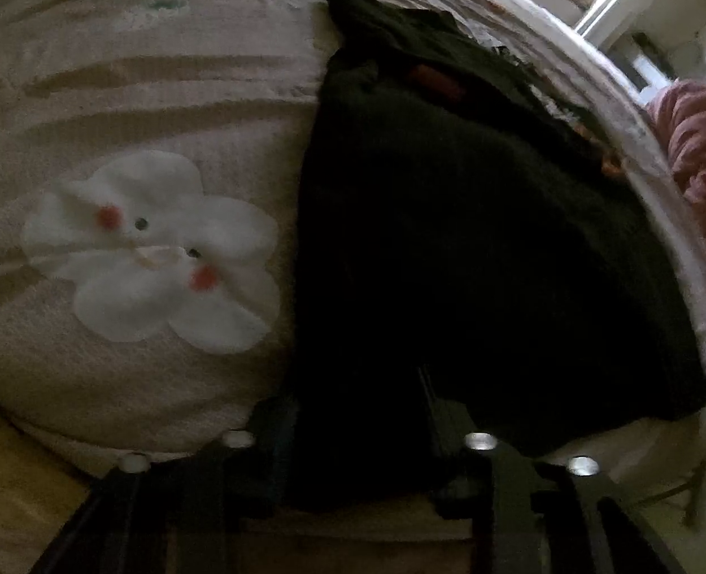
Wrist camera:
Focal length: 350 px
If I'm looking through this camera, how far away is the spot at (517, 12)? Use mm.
It's 674 millimetres away.
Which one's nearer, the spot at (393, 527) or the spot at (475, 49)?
That would be the spot at (393, 527).
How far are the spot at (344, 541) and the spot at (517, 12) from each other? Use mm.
The distance is about 1146 millimetres.
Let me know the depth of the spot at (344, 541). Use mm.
94 millimetres, roughly.
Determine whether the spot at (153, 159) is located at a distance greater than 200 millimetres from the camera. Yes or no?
no
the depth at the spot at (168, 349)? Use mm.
I'd say 94 millimetres.
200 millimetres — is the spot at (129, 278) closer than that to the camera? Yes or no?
yes
